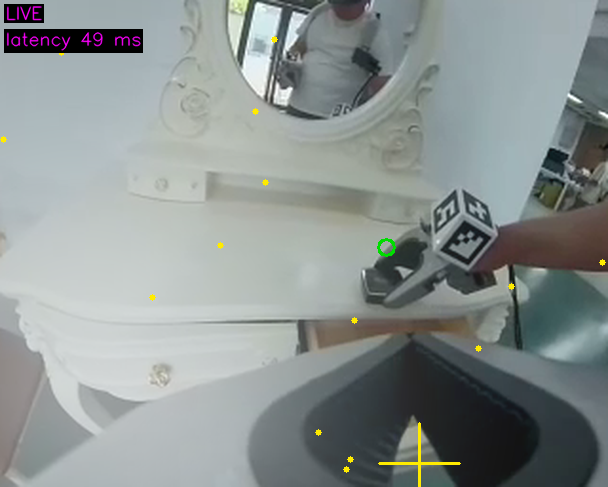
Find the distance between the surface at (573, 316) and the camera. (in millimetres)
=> 1543 millimetres
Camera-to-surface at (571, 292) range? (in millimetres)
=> 1780 millimetres
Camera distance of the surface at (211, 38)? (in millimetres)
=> 553 millimetres
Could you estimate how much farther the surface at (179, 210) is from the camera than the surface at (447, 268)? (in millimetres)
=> 251 millimetres
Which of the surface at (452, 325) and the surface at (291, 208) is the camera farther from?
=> the surface at (291, 208)
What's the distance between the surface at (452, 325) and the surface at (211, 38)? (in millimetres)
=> 797 millimetres
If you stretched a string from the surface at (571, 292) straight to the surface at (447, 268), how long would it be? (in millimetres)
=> 2536 millimetres
